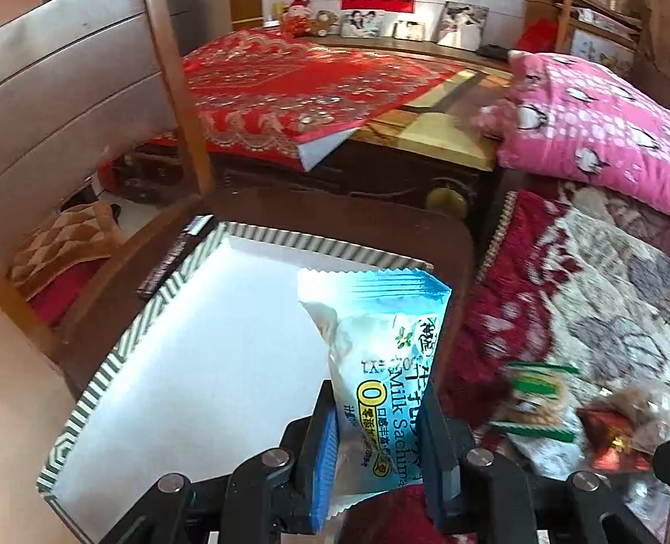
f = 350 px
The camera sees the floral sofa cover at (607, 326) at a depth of 27.8 centimeters.
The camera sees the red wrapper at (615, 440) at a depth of 16.9 centimeters.
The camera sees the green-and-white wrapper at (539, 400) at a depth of 21.1 centimeters.
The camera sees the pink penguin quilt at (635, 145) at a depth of 32.7 centimeters.
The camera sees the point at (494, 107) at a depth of 49.5 centimeters.
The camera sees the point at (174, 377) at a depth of 26.7 centimeters.
